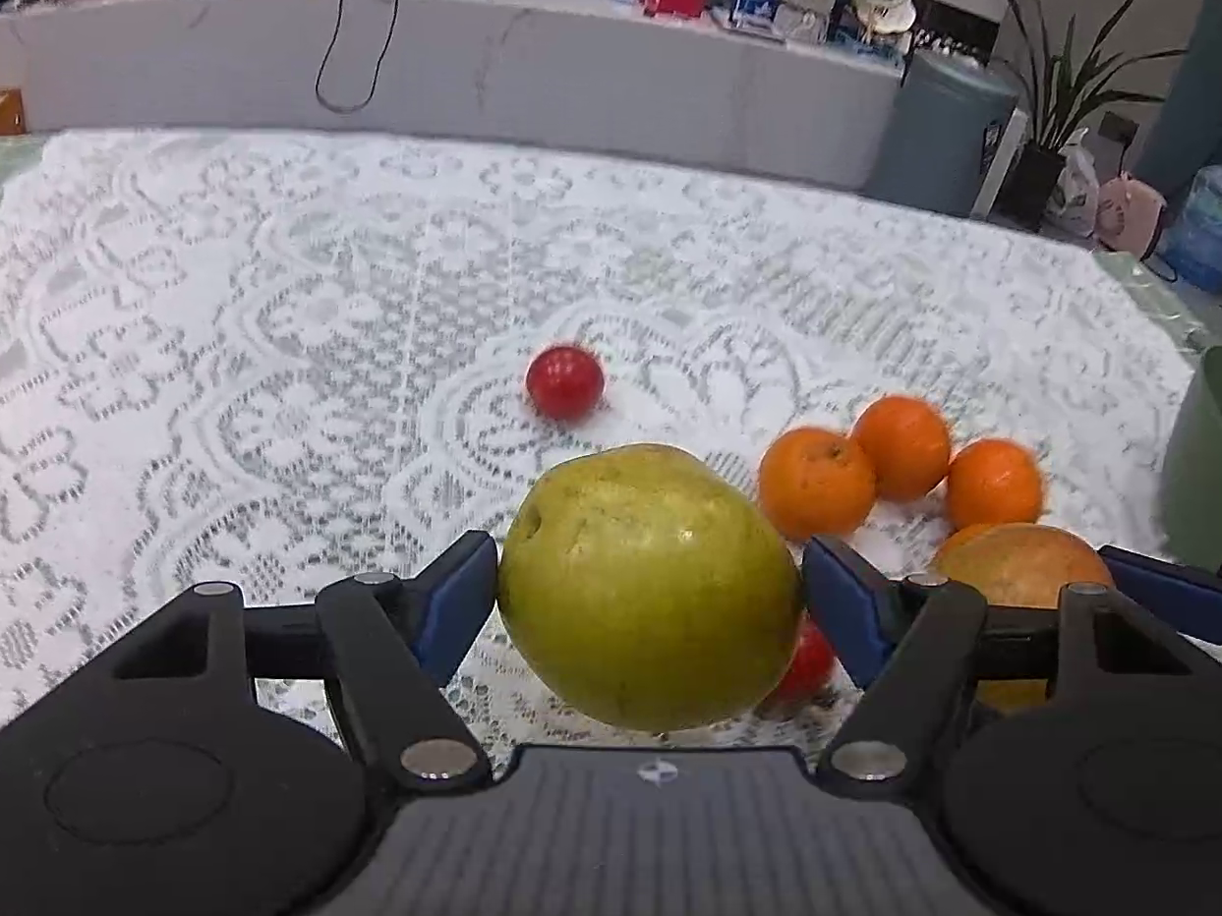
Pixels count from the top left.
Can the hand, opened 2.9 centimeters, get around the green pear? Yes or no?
no
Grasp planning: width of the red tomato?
3.3 centimeters
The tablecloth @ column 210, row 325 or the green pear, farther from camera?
the tablecloth
